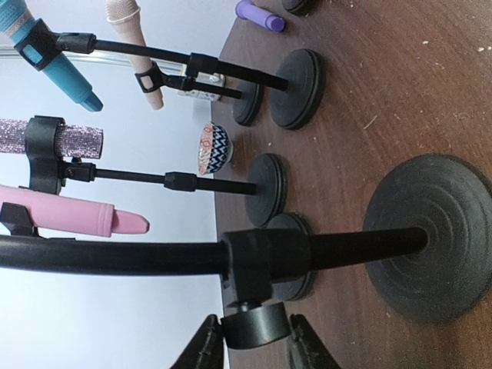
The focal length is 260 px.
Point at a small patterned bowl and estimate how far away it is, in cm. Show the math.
Location: (216, 151)
Edges: (216, 124), (216, 172)
Apparent size = 172 − 124 = 48 px
True size ≈ 9.7 cm
Depth = focal length × true size / apparent size = 260 × 9.7 / 48 = 52.5 cm
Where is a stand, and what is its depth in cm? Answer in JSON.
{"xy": [297, 84], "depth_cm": 29.2}
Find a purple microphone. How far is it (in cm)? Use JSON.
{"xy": [247, 11], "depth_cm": 44.8}
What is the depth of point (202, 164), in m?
0.583
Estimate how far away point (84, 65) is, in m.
0.687
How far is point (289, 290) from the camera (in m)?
0.277
